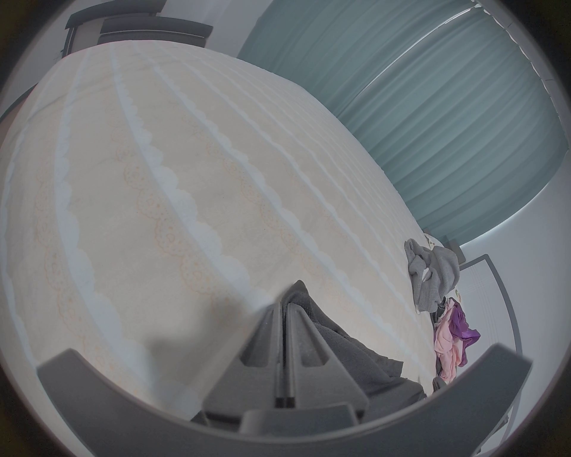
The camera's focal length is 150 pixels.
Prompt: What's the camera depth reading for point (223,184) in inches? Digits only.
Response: 4.8

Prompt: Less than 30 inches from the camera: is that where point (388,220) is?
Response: Yes

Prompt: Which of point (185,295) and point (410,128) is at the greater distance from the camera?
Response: point (410,128)

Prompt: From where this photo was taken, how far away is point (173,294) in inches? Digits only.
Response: 2.7

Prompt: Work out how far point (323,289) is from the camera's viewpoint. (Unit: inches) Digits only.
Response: 5.1

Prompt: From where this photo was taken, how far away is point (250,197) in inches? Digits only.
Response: 5.2

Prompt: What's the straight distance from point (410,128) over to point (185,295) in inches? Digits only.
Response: 62.2

